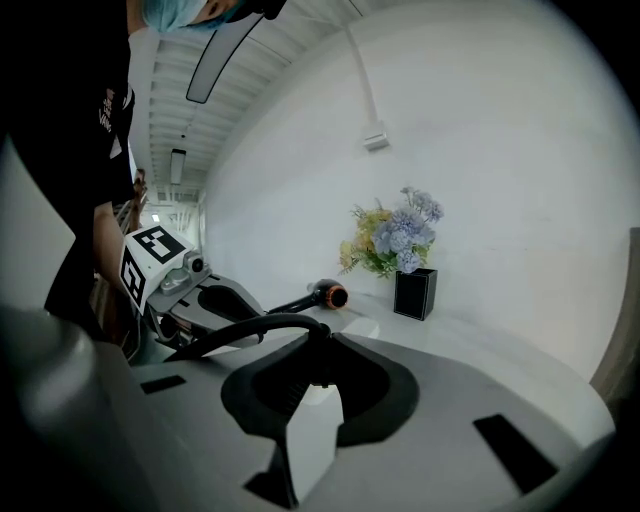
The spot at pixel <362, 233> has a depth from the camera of 0.373 m.
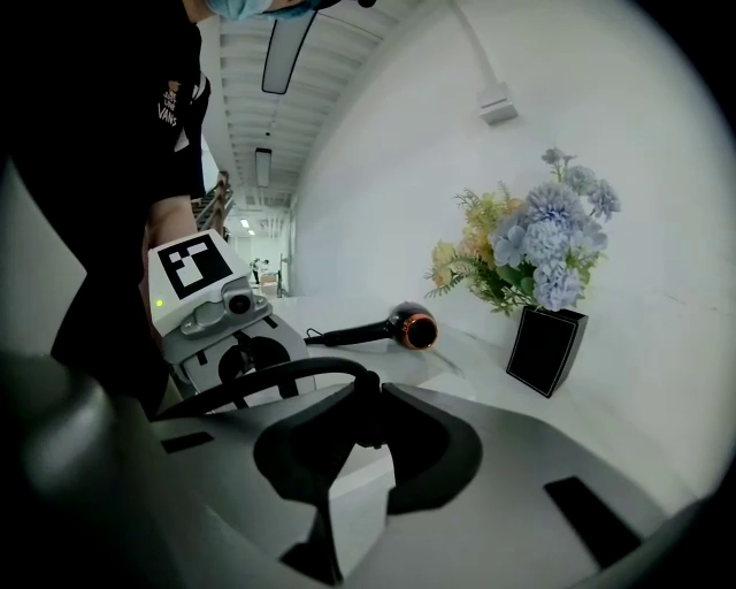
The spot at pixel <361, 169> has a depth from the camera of 0.827 m.
